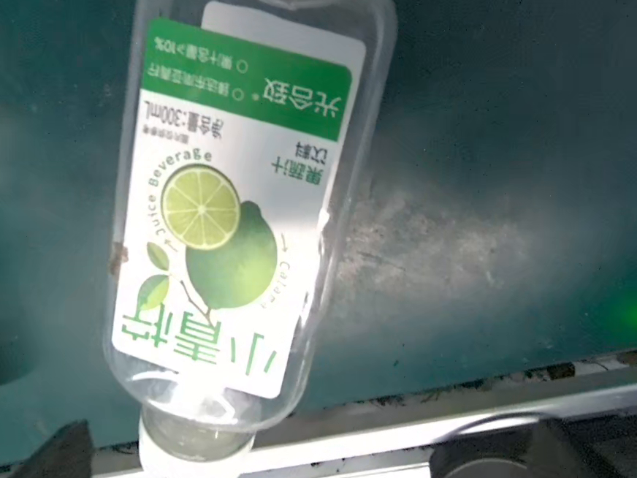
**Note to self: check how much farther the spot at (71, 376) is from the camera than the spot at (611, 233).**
From the viewpoint, the spot at (71, 376) is farther than the spot at (611, 233) by approximately 0.051 meters.

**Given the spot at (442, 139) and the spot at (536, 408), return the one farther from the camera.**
In this photo, of the spot at (442, 139) and the spot at (536, 408), the more distant one is the spot at (536, 408).

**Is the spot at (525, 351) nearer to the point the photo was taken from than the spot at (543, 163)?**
no

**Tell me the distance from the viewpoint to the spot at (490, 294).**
The spot at (490, 294) is at a depth of 0.177 meters.

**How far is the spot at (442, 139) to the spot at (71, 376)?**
The direct distance between the spot at (442, 139) and the spot at (71, 376) works out to 0.177 meters.

